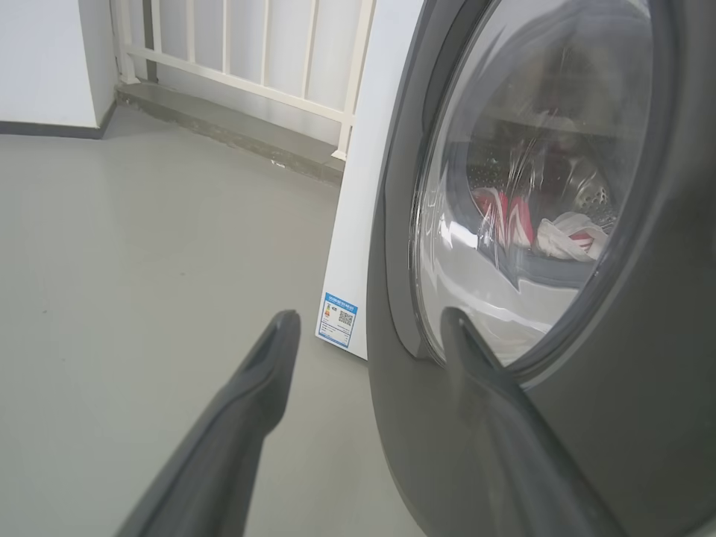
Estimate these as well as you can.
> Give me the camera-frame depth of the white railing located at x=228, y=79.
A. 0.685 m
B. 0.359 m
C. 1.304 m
C
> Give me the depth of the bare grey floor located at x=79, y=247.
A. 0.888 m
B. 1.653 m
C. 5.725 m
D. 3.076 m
A
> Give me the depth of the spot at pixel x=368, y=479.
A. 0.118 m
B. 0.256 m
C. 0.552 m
C
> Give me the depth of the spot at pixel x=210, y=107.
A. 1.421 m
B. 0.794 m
A
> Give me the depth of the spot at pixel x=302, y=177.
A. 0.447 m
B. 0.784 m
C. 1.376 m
C
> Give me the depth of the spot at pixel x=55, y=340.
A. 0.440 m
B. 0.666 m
B
